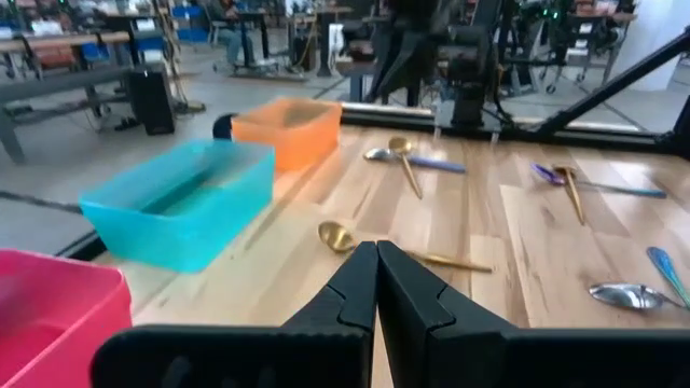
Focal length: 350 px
1. Because of the teal bin at x=176, y=206, which side of the frame is the risky lane, right or left?
left
2. If the teal bin at x=176, y=206 were knocked straight sideways toward the closer of the photo's left and right edges, which edge would it head for, left or right?
left
